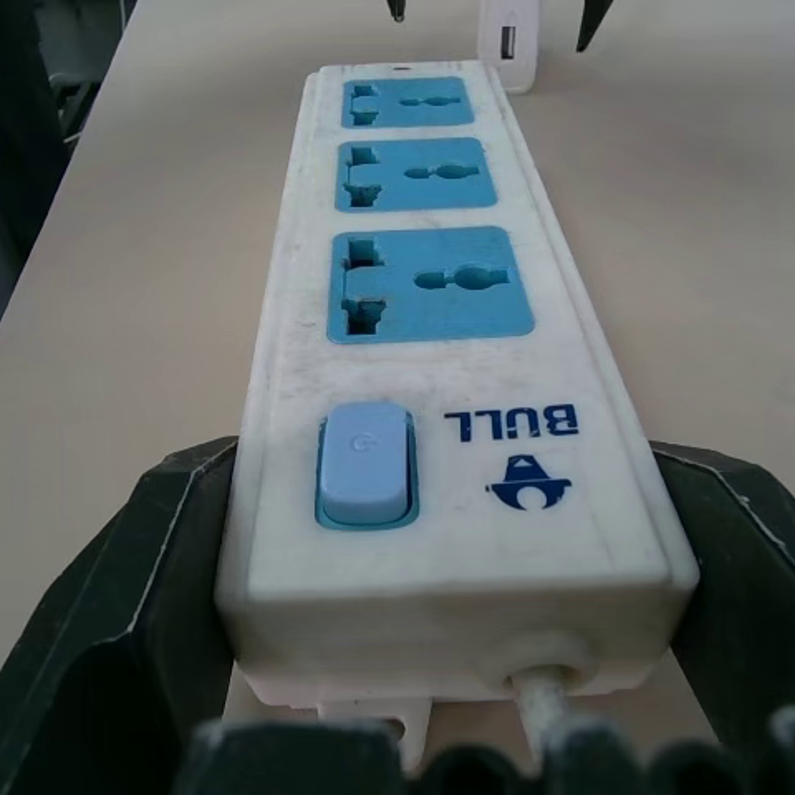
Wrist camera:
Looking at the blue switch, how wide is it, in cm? 1.2 cm.
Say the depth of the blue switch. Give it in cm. 7.8 cm.
